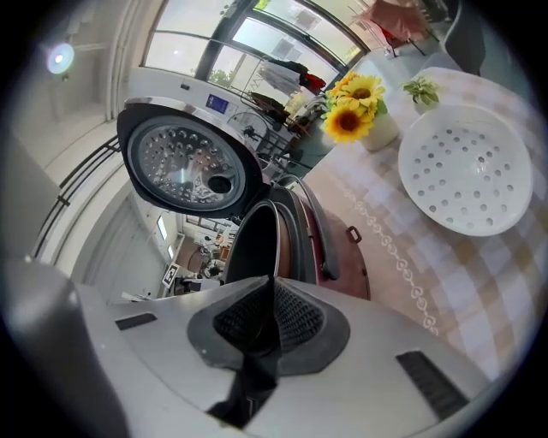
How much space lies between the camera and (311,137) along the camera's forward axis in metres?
2.127

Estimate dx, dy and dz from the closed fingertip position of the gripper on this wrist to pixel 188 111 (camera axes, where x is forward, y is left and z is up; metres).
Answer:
(0.007, 0.095, 0.180)

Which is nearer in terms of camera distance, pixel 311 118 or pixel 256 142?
pixel 311 118

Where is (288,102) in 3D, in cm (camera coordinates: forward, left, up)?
(213.7, -29.0, 234.3)

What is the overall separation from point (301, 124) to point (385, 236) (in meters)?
2.751

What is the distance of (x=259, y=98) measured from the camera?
5.869 feet

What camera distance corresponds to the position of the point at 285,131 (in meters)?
2.496

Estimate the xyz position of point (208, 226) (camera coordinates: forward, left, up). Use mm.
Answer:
(5820, 3128, -461)

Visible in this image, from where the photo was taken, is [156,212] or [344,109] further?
[156,212]

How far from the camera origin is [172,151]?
0.527 ft

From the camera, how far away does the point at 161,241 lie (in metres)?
3.309

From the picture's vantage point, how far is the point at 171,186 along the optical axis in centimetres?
22.6

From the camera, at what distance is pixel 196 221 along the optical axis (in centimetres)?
562.8

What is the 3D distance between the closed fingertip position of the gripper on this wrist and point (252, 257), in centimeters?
18.1

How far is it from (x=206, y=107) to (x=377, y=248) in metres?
3.367

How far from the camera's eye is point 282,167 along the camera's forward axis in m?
1.544

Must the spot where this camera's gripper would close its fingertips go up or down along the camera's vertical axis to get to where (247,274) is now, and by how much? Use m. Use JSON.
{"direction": "down", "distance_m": 0.078}

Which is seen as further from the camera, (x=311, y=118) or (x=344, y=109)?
(x=311, y=118)

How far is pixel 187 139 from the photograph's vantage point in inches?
5.89

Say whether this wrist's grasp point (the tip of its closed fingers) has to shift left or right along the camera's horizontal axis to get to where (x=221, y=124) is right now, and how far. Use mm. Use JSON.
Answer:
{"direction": "left", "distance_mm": 62}

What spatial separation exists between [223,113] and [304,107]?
1632mm

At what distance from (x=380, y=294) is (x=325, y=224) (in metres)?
0.174

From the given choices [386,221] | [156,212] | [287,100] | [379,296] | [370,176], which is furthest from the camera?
[156,212]

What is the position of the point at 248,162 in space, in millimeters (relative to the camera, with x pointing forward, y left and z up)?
(190, 39, 83)

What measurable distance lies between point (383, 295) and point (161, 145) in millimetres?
427

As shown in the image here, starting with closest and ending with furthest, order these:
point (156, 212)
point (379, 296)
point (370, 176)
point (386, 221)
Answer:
point (379, 296)
point (386, 221)
point (370, 176)
point (156, 212)

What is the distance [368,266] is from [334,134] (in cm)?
26.6
